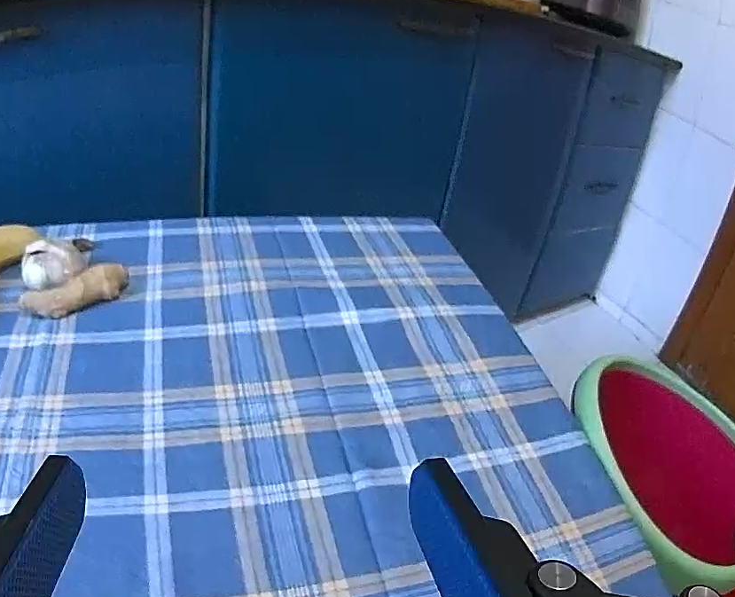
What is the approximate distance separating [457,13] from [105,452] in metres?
0.81

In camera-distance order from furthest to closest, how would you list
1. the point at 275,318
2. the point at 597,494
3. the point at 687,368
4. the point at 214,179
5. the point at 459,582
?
the point at 687,368 > the point at 214,179 > the point at 275,318 > the point at 597,494 > the point at 459,582

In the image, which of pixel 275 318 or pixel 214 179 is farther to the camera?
pixel 214 179

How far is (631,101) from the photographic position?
121.4 centimetres

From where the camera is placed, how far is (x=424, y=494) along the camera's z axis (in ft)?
0.37

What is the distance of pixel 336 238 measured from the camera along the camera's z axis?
0.55 m

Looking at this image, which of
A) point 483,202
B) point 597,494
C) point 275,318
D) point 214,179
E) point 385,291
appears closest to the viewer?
point 597,494

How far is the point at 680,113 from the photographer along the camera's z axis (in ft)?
4.15

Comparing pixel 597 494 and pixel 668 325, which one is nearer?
pixel 597 494

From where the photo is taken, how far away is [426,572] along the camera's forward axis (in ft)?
0.88

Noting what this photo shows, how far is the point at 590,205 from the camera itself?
1.35 m

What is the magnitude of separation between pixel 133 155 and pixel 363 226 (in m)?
0.32

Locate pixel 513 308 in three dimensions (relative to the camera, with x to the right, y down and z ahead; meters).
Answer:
(0.385, 0.023, 1.397)

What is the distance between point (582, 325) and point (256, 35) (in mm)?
1247

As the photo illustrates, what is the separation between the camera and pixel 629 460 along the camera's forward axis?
0.55 metres

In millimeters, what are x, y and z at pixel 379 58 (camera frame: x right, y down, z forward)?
(30, -358, 767)

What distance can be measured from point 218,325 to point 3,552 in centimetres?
34.5

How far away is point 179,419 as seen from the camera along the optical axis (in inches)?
12.74

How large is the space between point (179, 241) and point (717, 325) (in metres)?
1.43

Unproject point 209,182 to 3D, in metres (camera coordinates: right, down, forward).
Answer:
(-0.216, -0.164, 0.728)

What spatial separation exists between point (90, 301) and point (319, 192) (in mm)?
506

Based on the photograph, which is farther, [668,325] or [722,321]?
[668,325]

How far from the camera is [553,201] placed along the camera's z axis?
4.062ft
